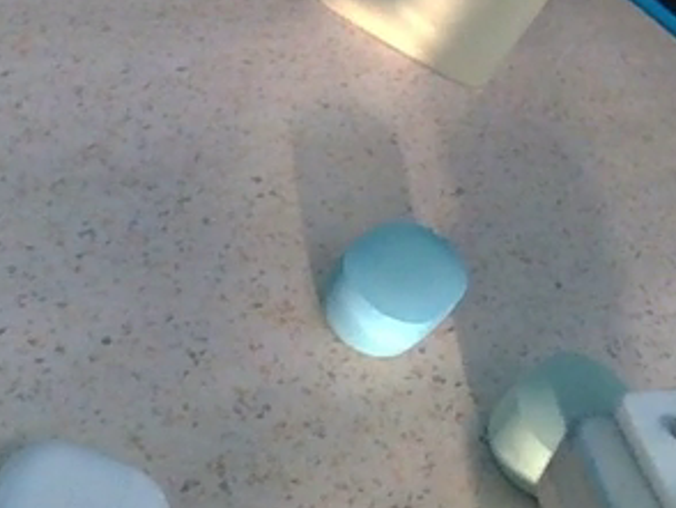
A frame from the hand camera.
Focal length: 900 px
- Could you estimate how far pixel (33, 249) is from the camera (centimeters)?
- Relative to the camera, pixel (33, 249) sits at a depth of 28.2 cm.
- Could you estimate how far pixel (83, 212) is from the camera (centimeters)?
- Relative to the camera, pixel (83, 212) sits at a depth of 30.3 cm.
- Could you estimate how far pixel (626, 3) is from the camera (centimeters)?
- Relative to the camera, pixel (626, 3) sits at a depth of 73.7 cm.
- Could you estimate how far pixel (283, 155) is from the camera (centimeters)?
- Relative to the camera, pixel (283, 155) sits at a depth of 37.9 cm.
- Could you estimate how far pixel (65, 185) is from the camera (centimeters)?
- Relative to the camera, pixel (65, 185) sits at a depth of 30.9 cm.
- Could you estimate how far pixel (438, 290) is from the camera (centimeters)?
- Relative to the camera, pixel (438, 290) sits at a depth of 32.2 cm.
